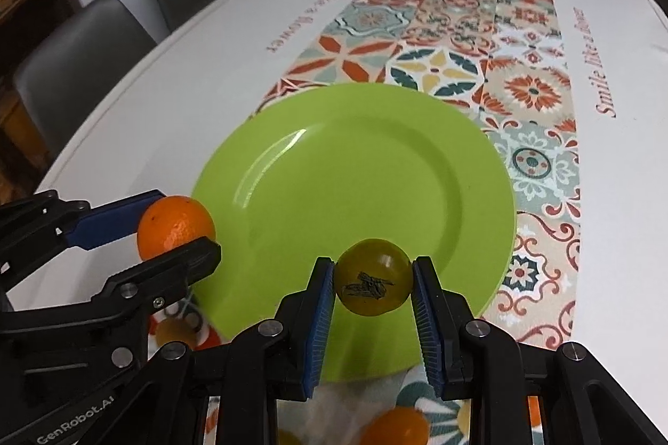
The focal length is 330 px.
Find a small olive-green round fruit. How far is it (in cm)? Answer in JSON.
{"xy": [372, 276], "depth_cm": 11.0}
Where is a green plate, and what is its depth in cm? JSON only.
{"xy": [337, 166], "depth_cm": 23.8}
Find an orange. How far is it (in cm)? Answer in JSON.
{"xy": [174, 221], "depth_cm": 12.3}
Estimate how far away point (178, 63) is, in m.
0.380
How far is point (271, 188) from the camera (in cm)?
23.1
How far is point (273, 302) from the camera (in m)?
0.178
